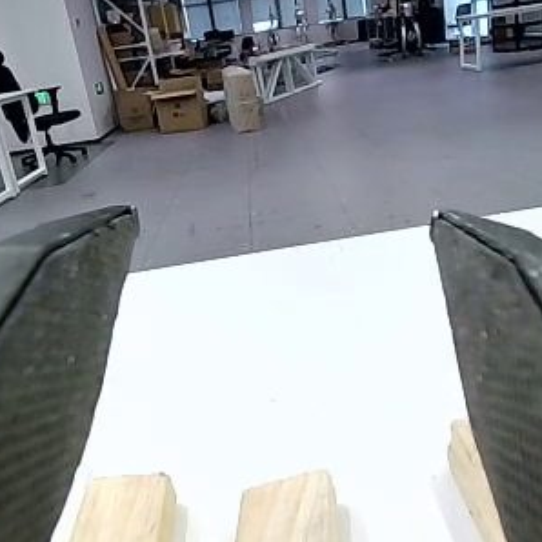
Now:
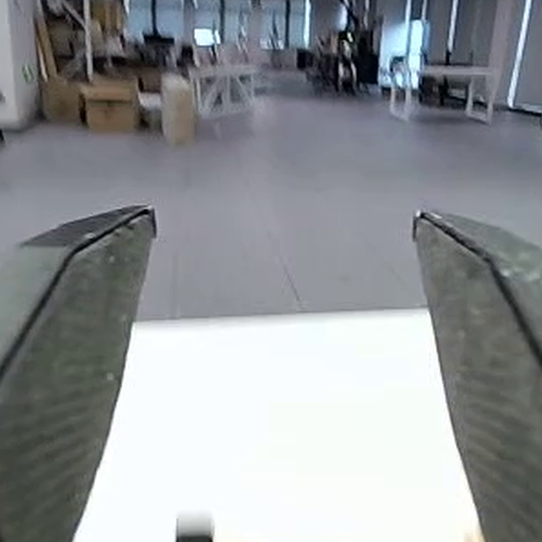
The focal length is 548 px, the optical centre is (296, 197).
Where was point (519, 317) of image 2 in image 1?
on the gripper
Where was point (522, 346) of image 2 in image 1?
on the gripper
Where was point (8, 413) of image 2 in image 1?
on the gripper
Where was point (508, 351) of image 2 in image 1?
on the gripper
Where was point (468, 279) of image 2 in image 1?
on the gripper
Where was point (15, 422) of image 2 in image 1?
on the gripper
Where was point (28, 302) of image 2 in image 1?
on the gripper
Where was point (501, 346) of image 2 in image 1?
on the gripper
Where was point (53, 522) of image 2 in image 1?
on the gripper
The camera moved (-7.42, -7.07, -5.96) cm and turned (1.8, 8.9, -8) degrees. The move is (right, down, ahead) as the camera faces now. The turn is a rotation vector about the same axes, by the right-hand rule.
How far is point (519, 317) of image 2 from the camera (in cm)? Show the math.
In image 1: it moves with the camera, so can't triangulate
Depth by eye ≈ 6.4 cm
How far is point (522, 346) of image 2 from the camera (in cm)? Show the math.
In image 1: it moves with the camera, so can't triangulate
Depth by eye ≈ 6.2 cm
